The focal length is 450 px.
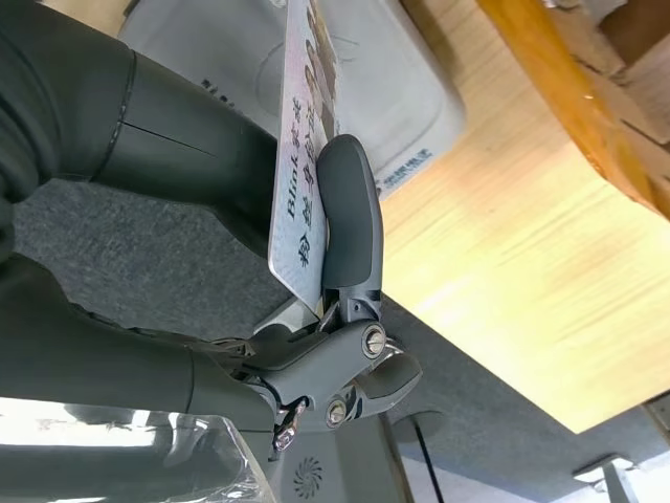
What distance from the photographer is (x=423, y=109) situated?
0.18 meters

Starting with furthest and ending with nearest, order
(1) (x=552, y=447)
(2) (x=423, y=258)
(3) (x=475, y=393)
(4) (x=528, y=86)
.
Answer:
(1) (x=552, y=447)
(3) (x=475, y=393)
(2) (x=423, y=258)
(4) (x=528, y=86)

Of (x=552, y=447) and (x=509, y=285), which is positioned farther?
(x=552, y=447)

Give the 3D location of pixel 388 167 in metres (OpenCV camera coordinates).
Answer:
(0.024, -0.037, 0.198)

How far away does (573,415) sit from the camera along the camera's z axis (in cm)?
48.1

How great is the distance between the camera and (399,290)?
298mm

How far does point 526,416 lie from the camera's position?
7.445 ft

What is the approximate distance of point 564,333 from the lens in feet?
1.23

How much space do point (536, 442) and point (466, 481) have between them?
0.51 metres

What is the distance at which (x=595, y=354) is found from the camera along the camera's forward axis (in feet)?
1.33

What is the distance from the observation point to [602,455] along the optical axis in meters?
2.88

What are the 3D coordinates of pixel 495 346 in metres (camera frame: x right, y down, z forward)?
(0.130, 0.077, 0.365)

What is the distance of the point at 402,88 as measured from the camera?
0.574ft

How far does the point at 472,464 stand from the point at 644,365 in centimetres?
244.3

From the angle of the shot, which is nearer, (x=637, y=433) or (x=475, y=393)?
(x=475, y=393)

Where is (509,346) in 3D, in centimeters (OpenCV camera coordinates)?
(14.2, 7.7, 36.9)

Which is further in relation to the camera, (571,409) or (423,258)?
(571,409)

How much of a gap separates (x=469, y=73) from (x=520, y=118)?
4.1 centimetres

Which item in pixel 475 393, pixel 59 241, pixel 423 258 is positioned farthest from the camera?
pixel 475 393

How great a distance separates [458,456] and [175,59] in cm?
268.0

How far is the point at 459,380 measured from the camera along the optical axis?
190.5 centimetres

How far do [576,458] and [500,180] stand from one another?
323.0cm
